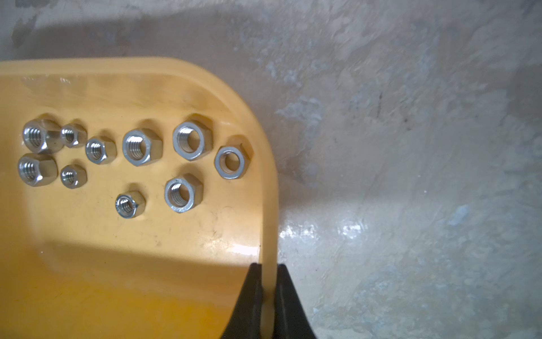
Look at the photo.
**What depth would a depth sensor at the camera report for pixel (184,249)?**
It's 15.3 cm away.

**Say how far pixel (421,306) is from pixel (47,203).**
Just about 32.7 cm.

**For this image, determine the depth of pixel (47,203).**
Approximately 17.2 cm.

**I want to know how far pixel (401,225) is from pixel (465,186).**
They're about 4.6 cm apart.

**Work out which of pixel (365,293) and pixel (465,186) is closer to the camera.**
That would be pixel (465,186).

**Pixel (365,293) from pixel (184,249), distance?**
Approximately 14.9 cm.

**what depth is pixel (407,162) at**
I'd estimate 13.2 cm.

